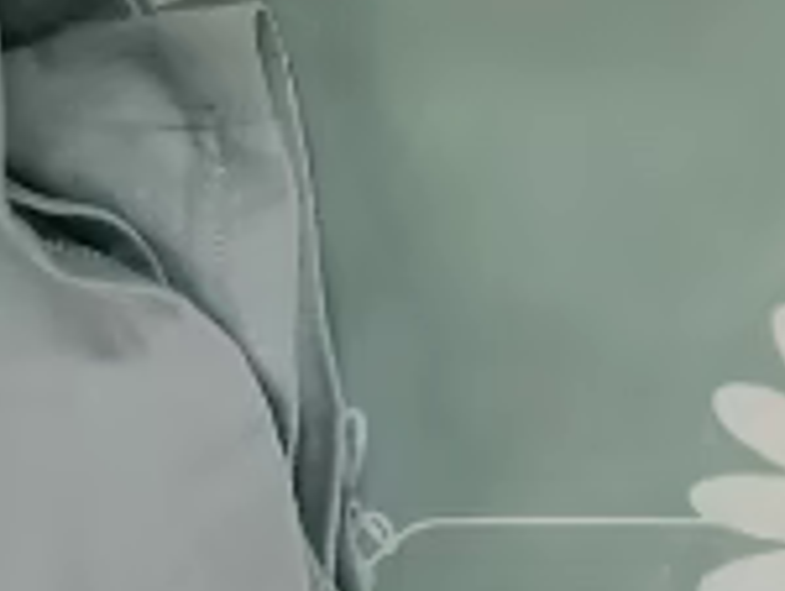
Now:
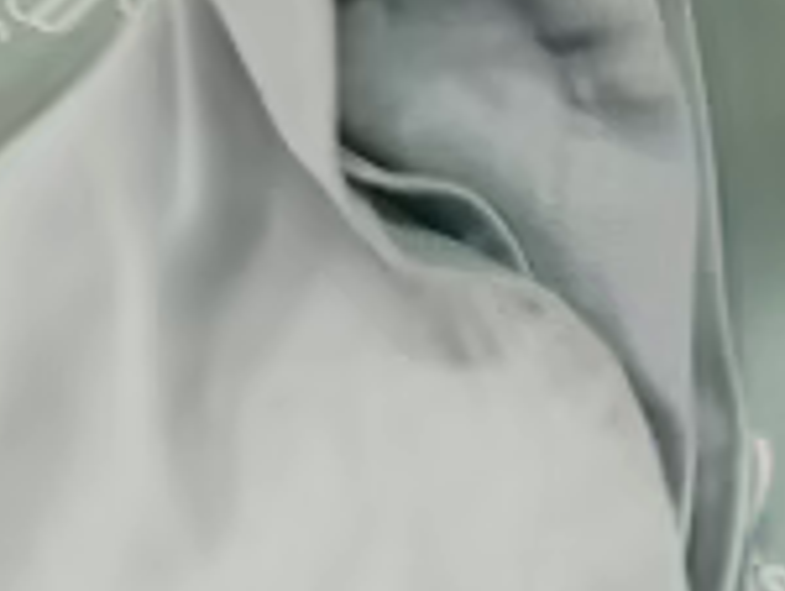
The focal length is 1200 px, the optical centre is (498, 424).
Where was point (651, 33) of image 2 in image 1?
[258, 98]
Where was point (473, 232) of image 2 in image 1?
[118, 248]
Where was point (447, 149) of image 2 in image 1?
[90, 179]
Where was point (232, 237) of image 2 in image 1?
out of view
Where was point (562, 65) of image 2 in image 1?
[189, 122]
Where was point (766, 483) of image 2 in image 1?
[359, 447]
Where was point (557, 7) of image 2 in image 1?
[182, 72]
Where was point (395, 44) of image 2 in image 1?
[41, 90]
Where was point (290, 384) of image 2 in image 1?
out of view
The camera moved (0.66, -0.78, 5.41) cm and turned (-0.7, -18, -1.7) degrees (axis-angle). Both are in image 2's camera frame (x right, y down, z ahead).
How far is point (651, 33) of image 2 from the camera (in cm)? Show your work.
In image 1: (258, 98)
Lens distortion: small
With the camera's turn undone = (258, 98) rotated by (0.7, 18, 1.7) degrees = (648, 85)
Shift in y = 85 - 33 = 52 px
Pixels from centre = 85 - 424 = -339 px
Depth = (focal length * move down - pixels from centre * move ahead) / shift = (1200 * (-0.78) - (-339) * 5.41) / 52 = (-936 - (-1833.99)) / 52 = 897.99 / 52 = 17.3 cm
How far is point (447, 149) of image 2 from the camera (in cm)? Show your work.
In image 1: (90, 179)
Lens distortion: small
With the camera's turn undone = (90, 179) rotated by (0.7, 18, 1.7) degrees = (488, 171)
Shift in x = 488 - 447 = 41 px
Pixels from centre = 488 - 498 = -10 px
Depth = (focal length * move right - pixels from centre * move ahead) / shift = (1200 * 0.66 - (-10) * 5.41) / 41 = (792 - (-54.1)) / 41 = 846.1 / 41 = 20.6 cm
